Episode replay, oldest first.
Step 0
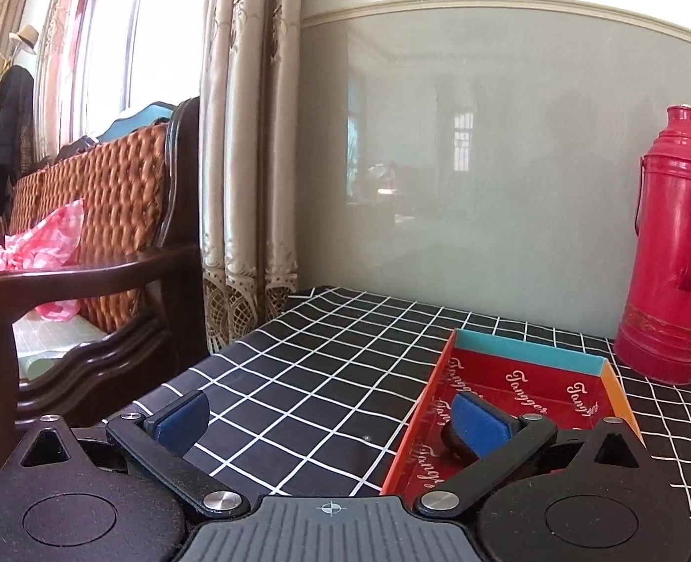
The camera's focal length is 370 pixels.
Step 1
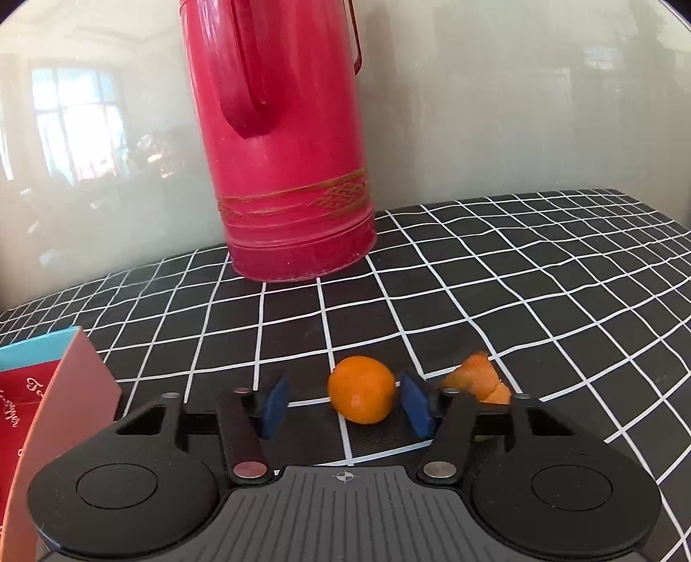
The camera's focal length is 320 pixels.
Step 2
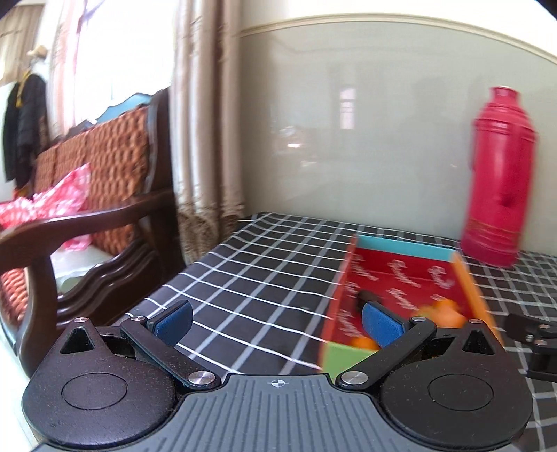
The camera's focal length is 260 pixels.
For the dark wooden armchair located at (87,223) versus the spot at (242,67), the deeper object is the spot at (242,67).
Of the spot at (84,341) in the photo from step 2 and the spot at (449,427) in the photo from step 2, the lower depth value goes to the spot at (449,427) in the photo from step 2.
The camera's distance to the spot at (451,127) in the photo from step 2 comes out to 449 millimeters.
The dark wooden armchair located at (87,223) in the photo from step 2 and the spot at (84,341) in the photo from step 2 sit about 503 millimeters from each other.
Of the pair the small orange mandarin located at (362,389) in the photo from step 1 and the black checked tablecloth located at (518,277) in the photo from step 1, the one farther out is the black checked tablecloth.
